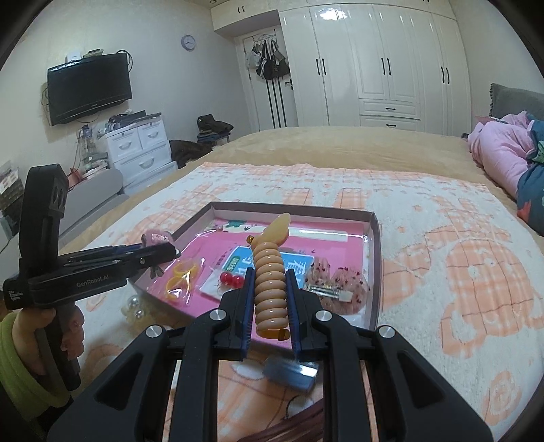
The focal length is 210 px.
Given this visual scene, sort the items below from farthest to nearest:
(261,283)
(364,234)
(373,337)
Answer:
(364,234) > (261,283) > (373,337)

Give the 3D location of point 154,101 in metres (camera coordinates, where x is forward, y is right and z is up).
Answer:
(1.603, -1.161, 1.229)

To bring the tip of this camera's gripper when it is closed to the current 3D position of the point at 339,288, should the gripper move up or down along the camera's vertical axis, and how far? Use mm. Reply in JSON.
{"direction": "down", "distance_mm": 30}

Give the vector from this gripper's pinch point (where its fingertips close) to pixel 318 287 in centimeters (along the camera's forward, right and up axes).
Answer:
(7.5, 4.9, -2.9)

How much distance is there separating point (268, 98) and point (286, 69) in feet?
2.00

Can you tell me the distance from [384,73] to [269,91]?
5.929ft

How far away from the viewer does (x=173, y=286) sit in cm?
25.3

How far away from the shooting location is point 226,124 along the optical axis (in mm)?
2291

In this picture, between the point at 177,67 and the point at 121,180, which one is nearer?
the point at 121,180

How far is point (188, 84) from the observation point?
193.2 centimetres

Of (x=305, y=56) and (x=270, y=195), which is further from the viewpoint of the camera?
(x=305, y=56)

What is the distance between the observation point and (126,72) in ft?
3.63

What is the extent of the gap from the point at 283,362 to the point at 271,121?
3487 mm

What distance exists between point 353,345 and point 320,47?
2.83 m

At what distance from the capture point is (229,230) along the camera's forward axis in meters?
0.38

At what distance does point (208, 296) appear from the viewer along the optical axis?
0.817 ft

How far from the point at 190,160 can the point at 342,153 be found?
1381 mm

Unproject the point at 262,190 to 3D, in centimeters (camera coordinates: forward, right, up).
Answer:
(50.1, -1.7, 7.9)

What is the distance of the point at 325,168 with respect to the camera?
567mm

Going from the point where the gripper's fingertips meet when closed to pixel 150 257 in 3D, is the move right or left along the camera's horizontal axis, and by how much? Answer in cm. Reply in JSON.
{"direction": "left", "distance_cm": 10.7}

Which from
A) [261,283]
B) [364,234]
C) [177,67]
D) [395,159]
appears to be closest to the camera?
[261,283]

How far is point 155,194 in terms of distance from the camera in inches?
24.02

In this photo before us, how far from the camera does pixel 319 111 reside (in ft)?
7.53

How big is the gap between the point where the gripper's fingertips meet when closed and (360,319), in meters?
0.11

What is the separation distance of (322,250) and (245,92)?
138.94 inches

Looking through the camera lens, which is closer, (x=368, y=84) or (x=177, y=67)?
(x=177, y=67)

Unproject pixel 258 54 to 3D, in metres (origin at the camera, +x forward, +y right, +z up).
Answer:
(2.456, -0.184, 2.641)
